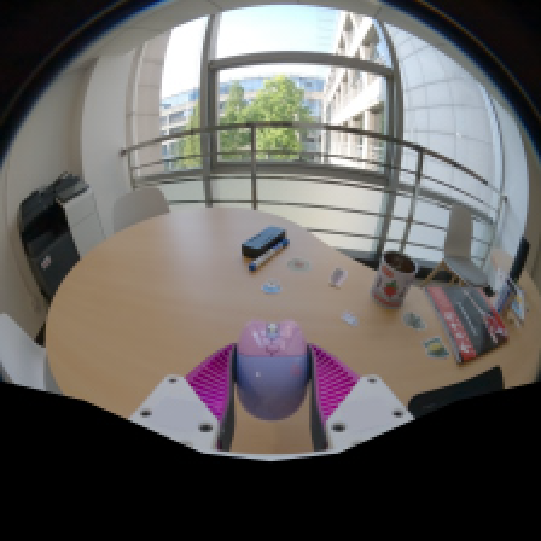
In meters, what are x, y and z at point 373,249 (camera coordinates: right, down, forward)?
(0.915, -0.177, 1.735)

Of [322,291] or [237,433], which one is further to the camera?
[322,291]

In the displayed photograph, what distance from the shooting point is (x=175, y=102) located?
129.9 cm

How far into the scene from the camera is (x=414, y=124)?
1.038 m

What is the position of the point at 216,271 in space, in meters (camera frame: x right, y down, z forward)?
(-0.117, 0.004, 0.444)

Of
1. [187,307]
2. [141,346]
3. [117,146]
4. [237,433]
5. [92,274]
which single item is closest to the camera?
[237,433]

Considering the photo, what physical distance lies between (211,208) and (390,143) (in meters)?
1.414

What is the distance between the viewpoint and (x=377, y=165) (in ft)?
4.323

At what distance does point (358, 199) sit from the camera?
151.3 cm

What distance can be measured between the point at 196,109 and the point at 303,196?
1222 mm

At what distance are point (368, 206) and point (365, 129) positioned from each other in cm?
64.3

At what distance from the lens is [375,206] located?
1518 millimetres

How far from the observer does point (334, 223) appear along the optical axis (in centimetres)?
165.6

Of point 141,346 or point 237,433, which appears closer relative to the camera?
point 237,433

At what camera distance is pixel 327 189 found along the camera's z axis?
59.67 inches

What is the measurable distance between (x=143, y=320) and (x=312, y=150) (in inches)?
60.73

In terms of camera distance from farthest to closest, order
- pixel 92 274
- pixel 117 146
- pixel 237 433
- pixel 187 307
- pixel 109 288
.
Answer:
pixel 117 146 > pixel 92 274 > pixel 109 288 > pixel 187 307 > pixel 237 433

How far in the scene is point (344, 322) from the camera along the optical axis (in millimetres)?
326

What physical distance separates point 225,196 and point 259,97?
36.22 inches

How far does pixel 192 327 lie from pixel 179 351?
0.050 m

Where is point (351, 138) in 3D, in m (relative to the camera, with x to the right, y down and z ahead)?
(0.599, -0.975, 1.267)

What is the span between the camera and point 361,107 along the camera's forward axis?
1.115 metres

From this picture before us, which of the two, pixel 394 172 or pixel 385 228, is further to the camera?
pixel 385 228
